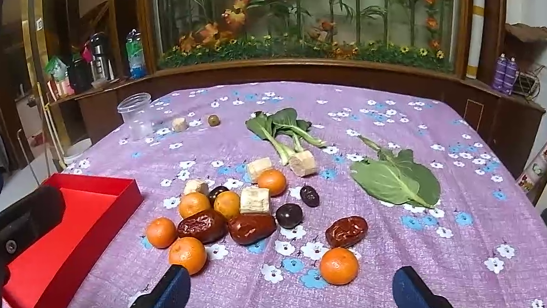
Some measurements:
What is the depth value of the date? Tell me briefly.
Estimated at 0.244m.
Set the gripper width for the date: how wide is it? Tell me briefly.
About 0.030m across.
